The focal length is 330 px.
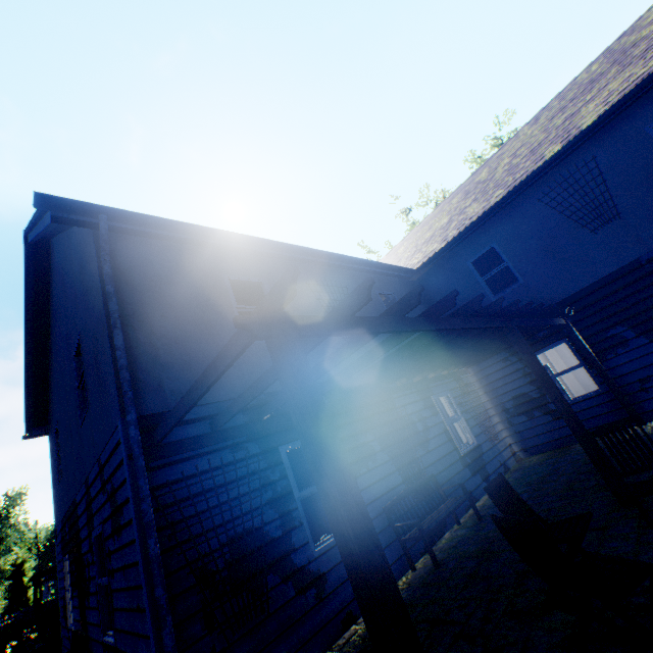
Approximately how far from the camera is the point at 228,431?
191 inches

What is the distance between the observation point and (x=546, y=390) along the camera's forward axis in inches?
202

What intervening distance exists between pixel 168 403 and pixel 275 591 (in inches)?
111

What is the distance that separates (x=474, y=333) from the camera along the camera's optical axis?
5.96 m

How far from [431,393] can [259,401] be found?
5.22 metres

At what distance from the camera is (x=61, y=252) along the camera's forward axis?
8234 mm

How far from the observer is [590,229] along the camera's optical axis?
8.61m

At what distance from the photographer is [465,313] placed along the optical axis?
448cm

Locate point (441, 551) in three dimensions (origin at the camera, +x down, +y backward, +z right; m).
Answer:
(3.92, -5.68, 2.00)

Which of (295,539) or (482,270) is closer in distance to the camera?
(295,539)

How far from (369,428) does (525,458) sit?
6.06m

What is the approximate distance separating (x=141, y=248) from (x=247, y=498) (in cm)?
449

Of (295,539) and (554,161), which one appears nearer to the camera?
(295,539)

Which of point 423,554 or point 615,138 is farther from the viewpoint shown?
point 615,138

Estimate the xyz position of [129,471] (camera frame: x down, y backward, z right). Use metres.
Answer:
(1.74, -3.91, -2.36)

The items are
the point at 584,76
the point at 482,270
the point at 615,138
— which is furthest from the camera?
the point at 482,270

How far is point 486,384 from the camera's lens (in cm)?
1054

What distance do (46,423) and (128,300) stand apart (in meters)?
10.3

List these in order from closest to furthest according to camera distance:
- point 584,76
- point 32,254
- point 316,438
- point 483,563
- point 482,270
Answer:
point 316,438 → point 483,563 → point 32,254 → point 584,76 → point 482,270

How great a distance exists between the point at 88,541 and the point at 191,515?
148 inches

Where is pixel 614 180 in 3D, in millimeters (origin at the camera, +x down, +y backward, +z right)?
(-3700, -8250, 7283)

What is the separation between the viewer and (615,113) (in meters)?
8.10

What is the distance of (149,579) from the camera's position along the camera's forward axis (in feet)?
11.5
